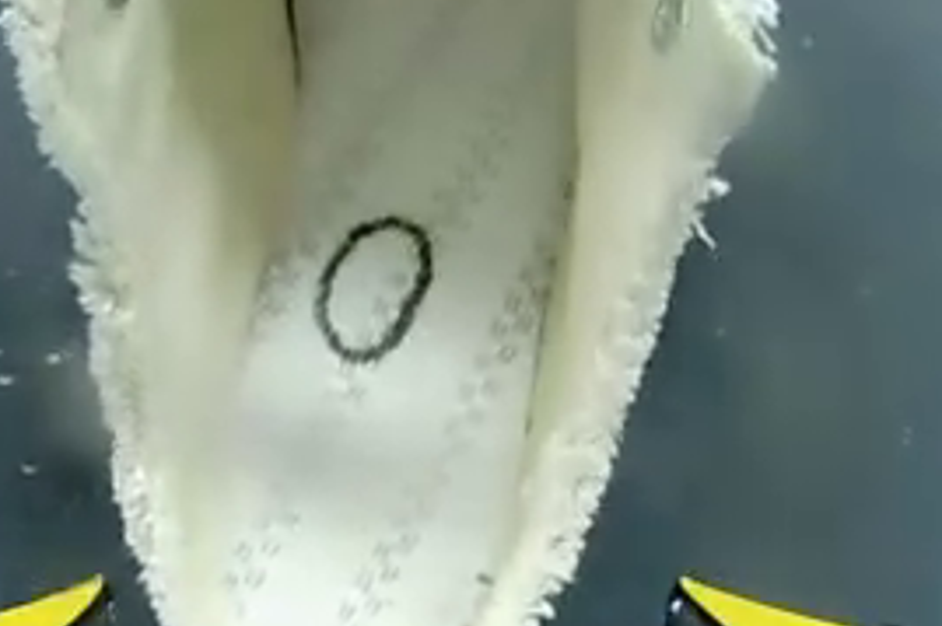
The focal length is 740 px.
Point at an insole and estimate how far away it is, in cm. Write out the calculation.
Location: (369, 487)
Endpoints: (275, 263), (545, 302)
Size in pixels = √((545 - 275)² + (302 - 263)²) = 273 px
Physical size ≈ 5.9 cm
Depth = focal length × physical size / size in pixels = 740 × 5.9 / 273 = 16.0 cm
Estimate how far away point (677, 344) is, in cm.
16.7
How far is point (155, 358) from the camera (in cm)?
11.1
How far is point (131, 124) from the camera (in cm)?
9.6
